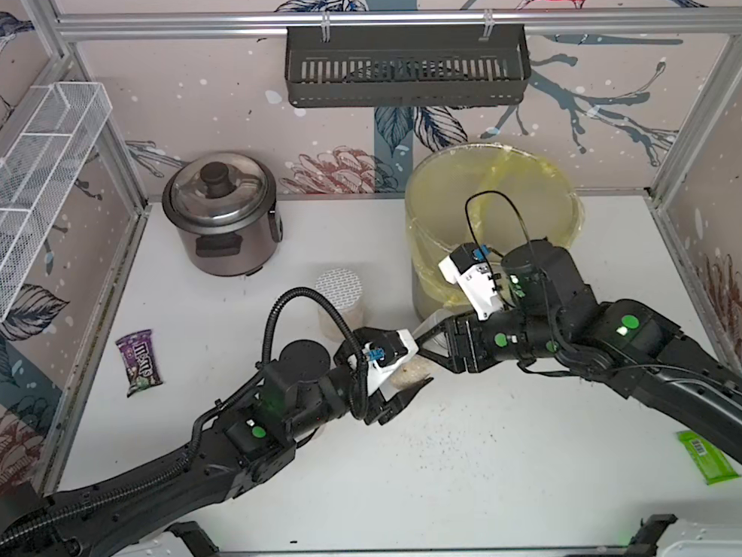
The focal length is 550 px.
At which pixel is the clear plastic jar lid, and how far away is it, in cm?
(548, 427), 89.9 cm
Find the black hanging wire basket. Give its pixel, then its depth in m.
(327, 68), 0.956 m
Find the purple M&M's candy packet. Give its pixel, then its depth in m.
(137, 349), 0.977 m
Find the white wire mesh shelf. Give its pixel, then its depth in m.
(70, 111), 0.951 m
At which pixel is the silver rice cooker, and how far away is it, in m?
(222, 205), 0.982 m
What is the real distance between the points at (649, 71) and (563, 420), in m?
0.676
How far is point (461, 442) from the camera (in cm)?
88.0
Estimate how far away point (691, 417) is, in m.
0.480
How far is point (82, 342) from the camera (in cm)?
106.0
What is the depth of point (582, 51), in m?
1.014
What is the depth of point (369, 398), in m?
0.664
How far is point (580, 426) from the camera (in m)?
0.901
